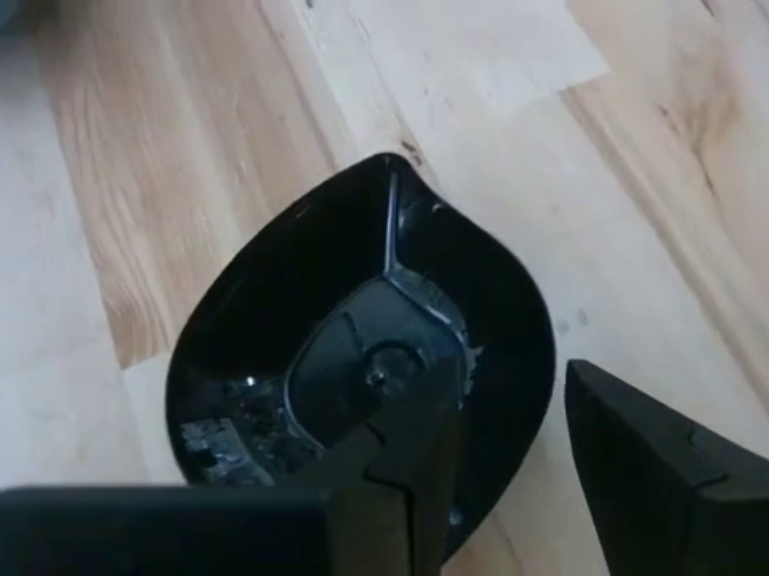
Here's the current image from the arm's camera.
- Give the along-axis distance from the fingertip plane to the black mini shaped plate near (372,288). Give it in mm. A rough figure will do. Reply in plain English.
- I'd say 35mm.
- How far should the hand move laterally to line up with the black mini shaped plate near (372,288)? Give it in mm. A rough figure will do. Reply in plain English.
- Roughly 35mm to the left.
